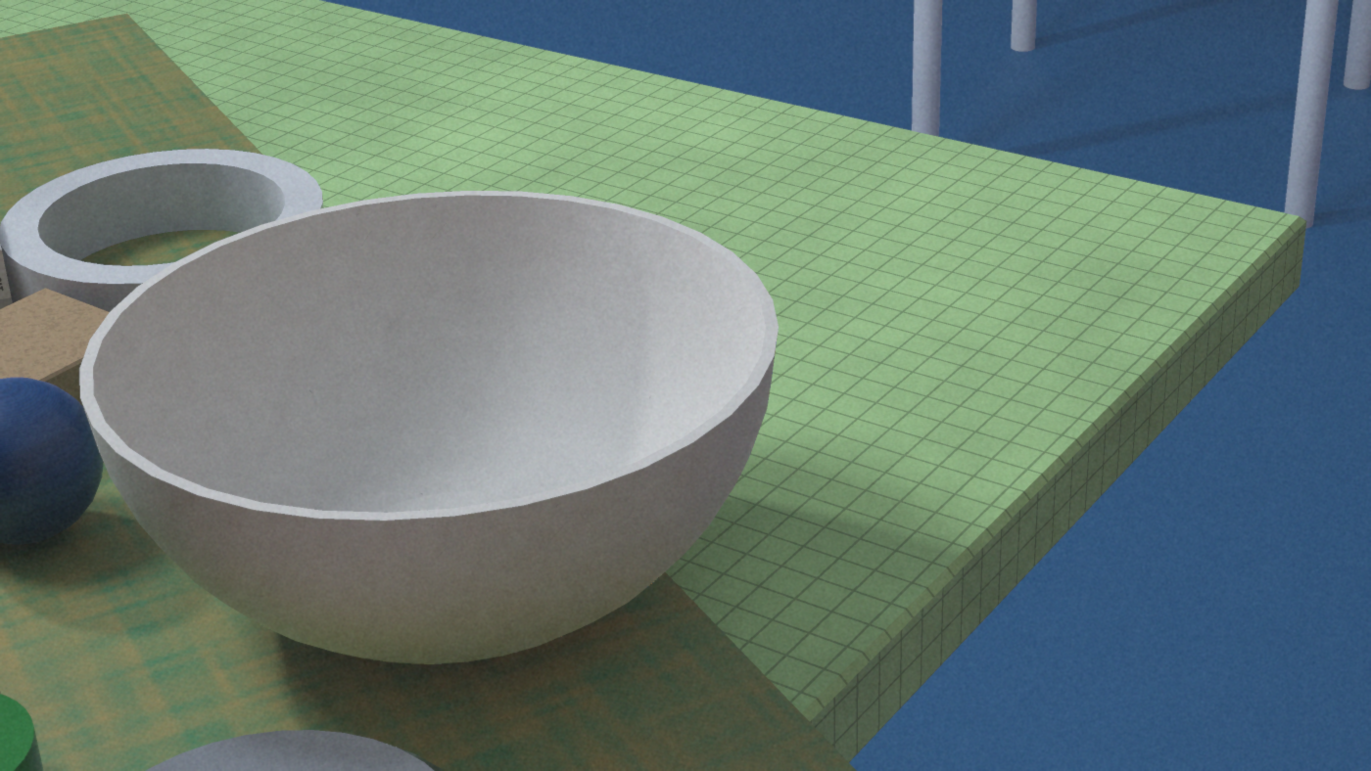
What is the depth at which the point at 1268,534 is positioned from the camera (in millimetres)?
1723

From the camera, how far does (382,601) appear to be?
0.477m

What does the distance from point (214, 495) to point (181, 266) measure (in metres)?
0.114

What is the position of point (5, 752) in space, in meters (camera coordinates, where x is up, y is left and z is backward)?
(-0.055, 0.102, -0.337)

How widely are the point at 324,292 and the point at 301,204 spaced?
0.375ft

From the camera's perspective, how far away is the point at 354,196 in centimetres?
77.4

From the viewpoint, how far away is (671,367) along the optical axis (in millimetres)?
584

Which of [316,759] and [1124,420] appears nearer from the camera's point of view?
[316,759]

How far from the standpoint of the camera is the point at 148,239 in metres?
0.744

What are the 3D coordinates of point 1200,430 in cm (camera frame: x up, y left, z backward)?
(-3.7, -42.5, -186.3)

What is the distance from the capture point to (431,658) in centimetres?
50.5

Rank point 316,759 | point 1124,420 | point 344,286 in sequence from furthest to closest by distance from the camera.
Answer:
point 1124,420 > point 344,286 > point 316,759

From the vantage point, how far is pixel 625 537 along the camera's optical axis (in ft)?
1.590

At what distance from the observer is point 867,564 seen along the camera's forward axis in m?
0.567

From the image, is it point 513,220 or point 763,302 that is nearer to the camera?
point 763,302

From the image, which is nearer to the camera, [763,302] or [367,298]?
[763,302]

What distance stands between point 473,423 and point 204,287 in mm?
80

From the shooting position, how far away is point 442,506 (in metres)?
0.586

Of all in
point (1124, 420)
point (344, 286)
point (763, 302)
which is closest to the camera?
point (763, 302)

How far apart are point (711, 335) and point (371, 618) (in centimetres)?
13.2

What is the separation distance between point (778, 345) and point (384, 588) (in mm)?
222

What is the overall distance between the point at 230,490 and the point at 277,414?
2.9cm

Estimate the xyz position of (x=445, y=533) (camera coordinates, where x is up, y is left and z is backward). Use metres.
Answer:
(-0.031, 0.049, -0.464)
